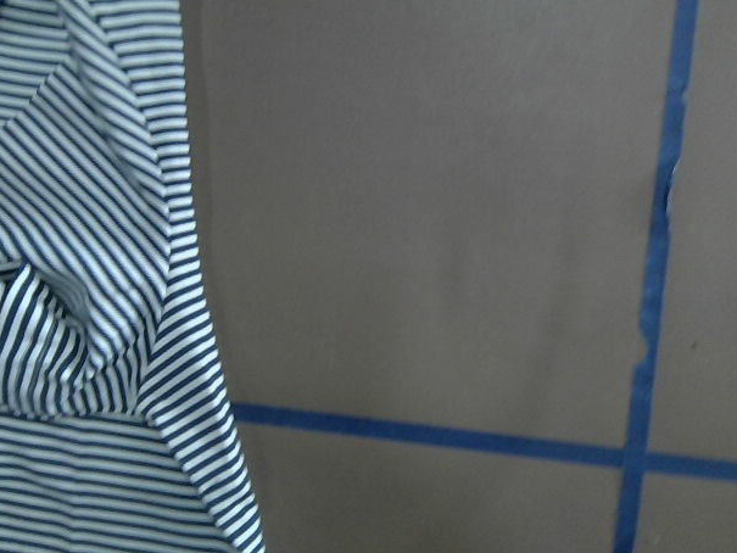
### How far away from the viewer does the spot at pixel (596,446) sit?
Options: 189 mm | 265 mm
265 mm

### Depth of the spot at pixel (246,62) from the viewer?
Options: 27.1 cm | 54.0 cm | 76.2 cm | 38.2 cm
27.1 cm

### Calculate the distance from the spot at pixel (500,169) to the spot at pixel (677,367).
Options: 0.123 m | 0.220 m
0.123 m

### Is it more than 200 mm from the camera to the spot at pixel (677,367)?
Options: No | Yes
Yes

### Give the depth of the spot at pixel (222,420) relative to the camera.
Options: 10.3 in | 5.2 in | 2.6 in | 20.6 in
10.3 in

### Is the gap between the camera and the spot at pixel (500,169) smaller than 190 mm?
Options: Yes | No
No

